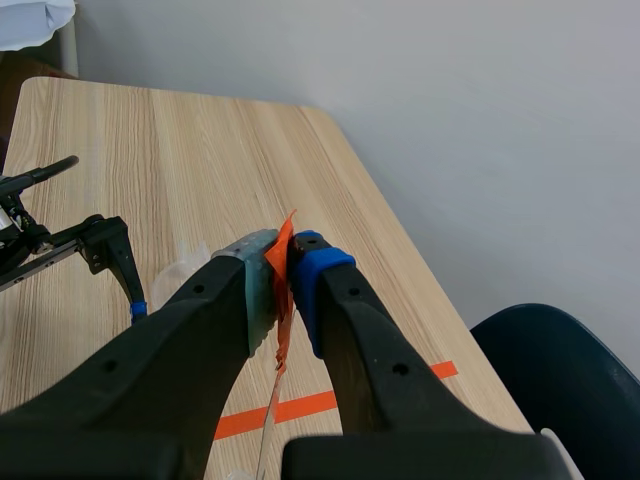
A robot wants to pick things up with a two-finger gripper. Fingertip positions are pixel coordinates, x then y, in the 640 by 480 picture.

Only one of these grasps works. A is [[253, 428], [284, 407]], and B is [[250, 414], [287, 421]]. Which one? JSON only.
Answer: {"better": "B", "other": "slips"}

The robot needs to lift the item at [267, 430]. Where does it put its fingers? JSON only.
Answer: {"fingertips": [[254, 411], [284, 418]]}

